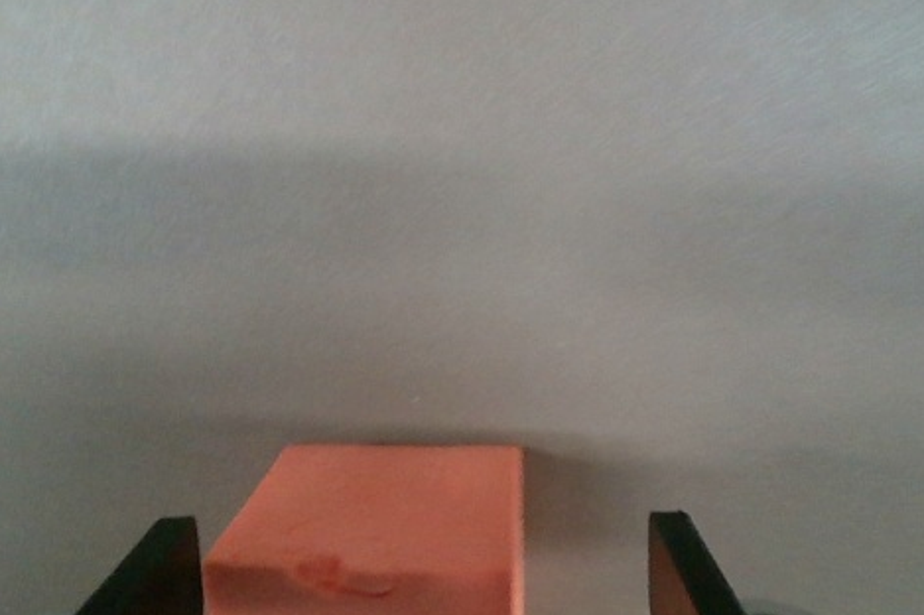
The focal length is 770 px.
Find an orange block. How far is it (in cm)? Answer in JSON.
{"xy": [363, 580], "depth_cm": 13.5}
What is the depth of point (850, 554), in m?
0.193
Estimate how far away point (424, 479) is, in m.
0.171
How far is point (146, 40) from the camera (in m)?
0.183
